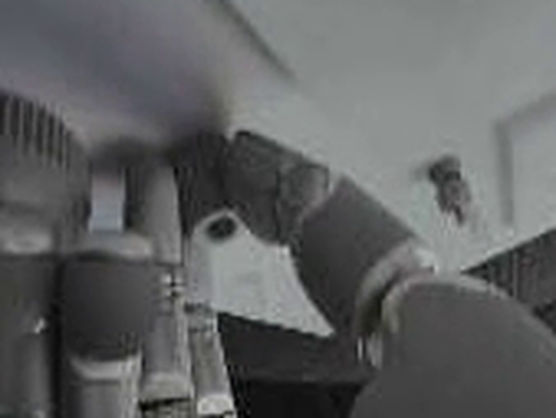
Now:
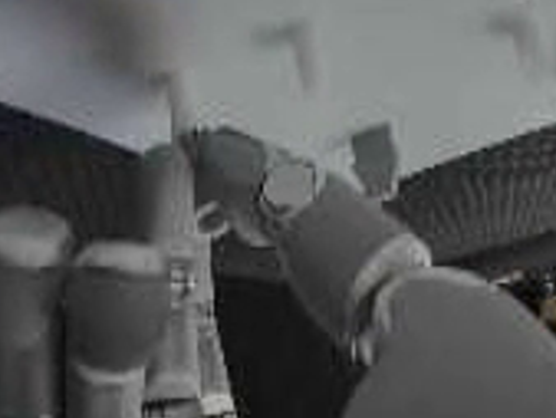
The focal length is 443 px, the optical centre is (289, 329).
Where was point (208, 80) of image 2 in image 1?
[276, 272]
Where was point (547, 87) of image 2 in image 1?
[501, 231]
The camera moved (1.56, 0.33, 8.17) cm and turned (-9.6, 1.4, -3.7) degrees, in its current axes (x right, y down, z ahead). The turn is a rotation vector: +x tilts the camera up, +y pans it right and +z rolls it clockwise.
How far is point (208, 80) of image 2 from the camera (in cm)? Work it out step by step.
In image 1: (276, 272)
Lens distortion: too large to triangulate
Depth ~ 12.8 cm
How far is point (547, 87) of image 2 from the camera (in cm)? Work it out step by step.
In image 1: (501, 231)
Lens distortion: too large to triangulate
Depth ~ 16.5 cm
